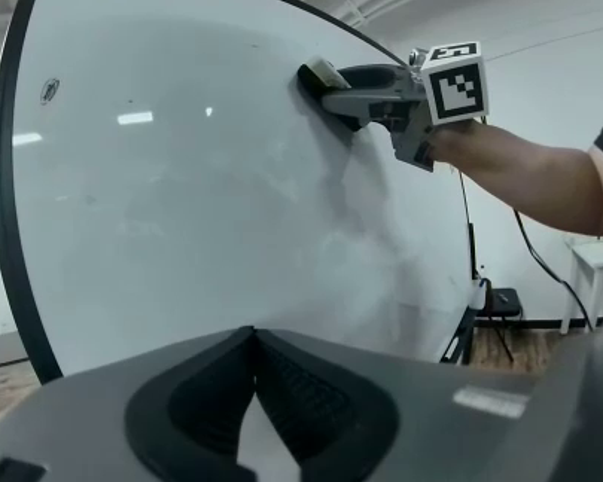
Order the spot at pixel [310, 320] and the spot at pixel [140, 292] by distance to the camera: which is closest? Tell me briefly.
The spot at pixel [140, 292], it seems.
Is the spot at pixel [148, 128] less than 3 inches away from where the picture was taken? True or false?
false
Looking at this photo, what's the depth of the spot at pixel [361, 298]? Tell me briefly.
Somewhere near 12.7 inches.
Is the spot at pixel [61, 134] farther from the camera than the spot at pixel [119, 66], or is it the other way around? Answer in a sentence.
The spot at pixel [119, 66] is more distant.
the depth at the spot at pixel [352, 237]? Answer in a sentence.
It's about 12.3 inches away.
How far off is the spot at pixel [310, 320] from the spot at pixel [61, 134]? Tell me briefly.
approx 11.8 inches
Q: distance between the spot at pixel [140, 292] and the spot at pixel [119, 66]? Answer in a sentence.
The distance is about 7.9 inches.
